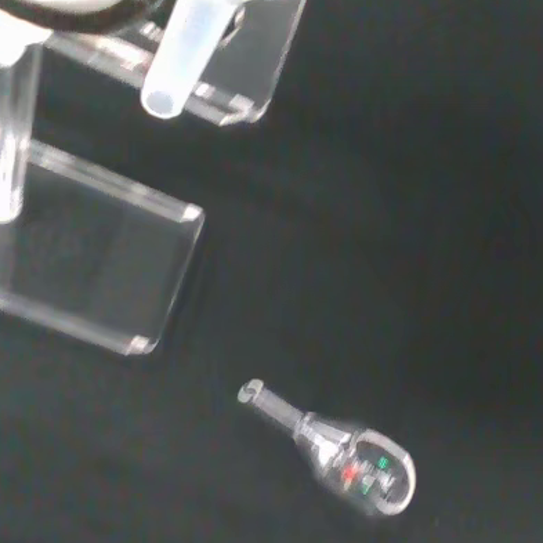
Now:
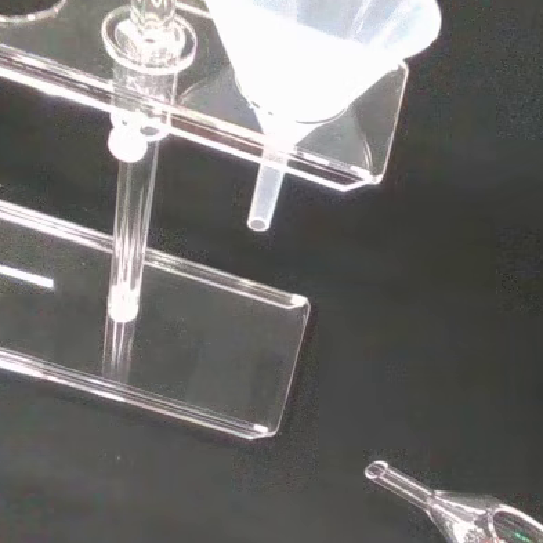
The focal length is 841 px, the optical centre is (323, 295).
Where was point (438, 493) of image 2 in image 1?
[307, 419]
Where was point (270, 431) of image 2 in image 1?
[148, 346]
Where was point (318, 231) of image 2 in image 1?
[221, 142]
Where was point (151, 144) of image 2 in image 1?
[31, 45]
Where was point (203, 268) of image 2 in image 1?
[95, 171]
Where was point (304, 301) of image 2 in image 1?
[198, 214]
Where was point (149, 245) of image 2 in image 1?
[35, 138]
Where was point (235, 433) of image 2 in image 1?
[112, 347]
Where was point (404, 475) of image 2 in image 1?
[276, 399]
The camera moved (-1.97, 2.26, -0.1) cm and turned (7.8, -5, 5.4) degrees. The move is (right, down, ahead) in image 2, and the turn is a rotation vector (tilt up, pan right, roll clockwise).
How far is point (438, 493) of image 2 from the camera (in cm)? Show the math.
Same point in image 1: (307, 419)
Lens distortion: small
Without the rotation = (307, 419) rotated by (-7.8, 5, -5.4) degrees = (399, 537)
Disparity in y = 537 - 493 = 44 px
Pixels from centre = 537 - 295 = 242 px
Depth = (focal length * move down - pixels from centre * move ahead) / disparity = (841 * 2.26 - 242 * (-0.1)) / 44 = (1900.66 - (-24.2)) / 44 = 1924.86 / 44 = 43.7 cm
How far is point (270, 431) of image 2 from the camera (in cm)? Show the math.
Same point in image 1: (148, 346)
Lens distortion: small
Without the rotation = (148, 346) rotated by (-7.8, 5, -5.4) degrees = (232, 474)
Disparity in y = 474 - 431 = 43 px
Pixels from centre = 474 - 295 = 179 px
Depth = (focal length * move down - pixels from centre * move ahead) / disparity = (841 * 2.26 - 179 * (-0.1)) / 43 = (1900.66 - (-17.9)) / 43 = 1918.56 / 43 = 44.6 cm
